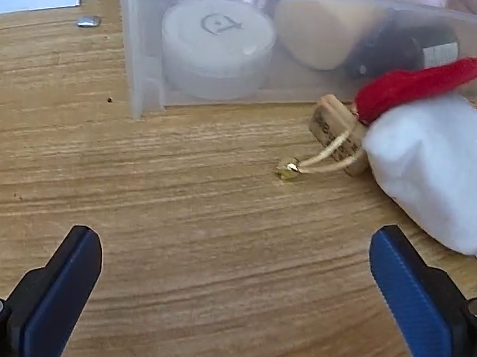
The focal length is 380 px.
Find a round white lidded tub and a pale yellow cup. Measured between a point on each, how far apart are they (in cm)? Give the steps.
Round white lidded tub: at (219, 39), depth ≈ 17.2 cm
Pale yellow cup: at (332, 8), depth ≈ 16.8 cm
Offset in the image plane ≈ 5.5 cm
Depth offset = 17.2 - 16.8 = 0.4 cm
Distance = √(offset in the image plane² + depth offset²) = √(5.5² + 0.4²) = 5.5 cm
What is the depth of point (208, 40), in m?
0.17
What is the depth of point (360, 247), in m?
0.16
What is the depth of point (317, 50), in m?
0.19
